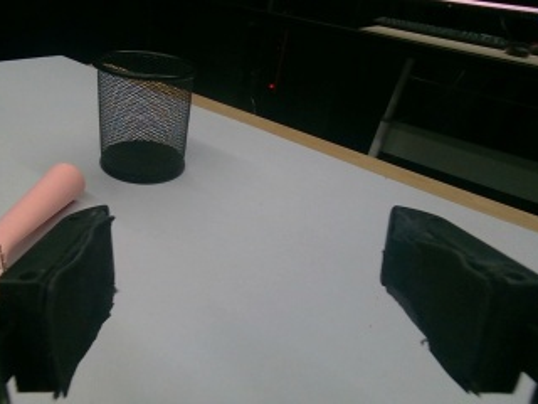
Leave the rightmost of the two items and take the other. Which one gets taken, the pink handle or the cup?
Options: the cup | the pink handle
the pink handle
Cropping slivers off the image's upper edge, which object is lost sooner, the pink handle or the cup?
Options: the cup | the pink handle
the cup
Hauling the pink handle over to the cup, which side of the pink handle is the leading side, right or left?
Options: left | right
right
